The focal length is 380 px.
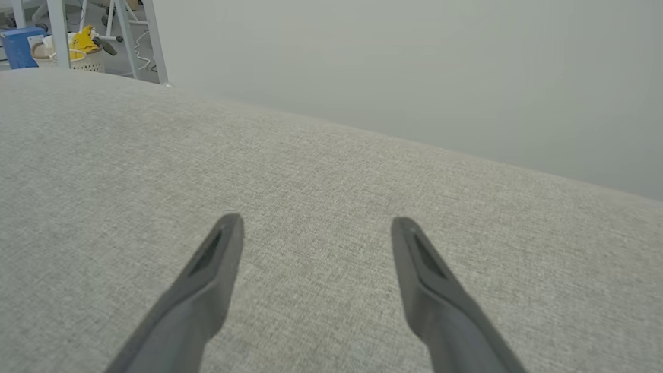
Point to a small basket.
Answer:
[80, 57]

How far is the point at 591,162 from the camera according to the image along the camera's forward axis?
1.478ft

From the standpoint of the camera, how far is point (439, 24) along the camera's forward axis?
0.455m

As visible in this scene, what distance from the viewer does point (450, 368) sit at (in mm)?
69

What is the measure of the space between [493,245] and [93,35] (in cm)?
162.5

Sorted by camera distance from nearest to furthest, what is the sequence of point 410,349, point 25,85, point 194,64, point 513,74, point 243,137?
point 410,349, point 243,137, point 25,85, point 513,74, point 194,64

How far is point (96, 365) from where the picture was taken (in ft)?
0.389

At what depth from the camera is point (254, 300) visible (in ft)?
0.477

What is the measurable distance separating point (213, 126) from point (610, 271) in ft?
0.858

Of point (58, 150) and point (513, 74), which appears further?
point (513, 74)

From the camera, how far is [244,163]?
0.236 metres

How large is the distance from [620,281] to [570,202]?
0.071 m

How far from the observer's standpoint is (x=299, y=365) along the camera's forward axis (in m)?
0.125

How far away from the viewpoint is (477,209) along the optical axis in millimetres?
215

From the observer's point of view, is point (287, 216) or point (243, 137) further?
point (243, 137)

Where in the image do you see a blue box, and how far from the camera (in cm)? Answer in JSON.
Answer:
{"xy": [19, 47], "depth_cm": 134.7}

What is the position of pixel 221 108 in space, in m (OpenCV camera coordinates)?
(-0.099, -0.071, 0.333)

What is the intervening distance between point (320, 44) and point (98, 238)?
17.46 inches

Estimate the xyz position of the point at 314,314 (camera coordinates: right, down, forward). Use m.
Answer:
(-0.007, 0.049, 0.142)
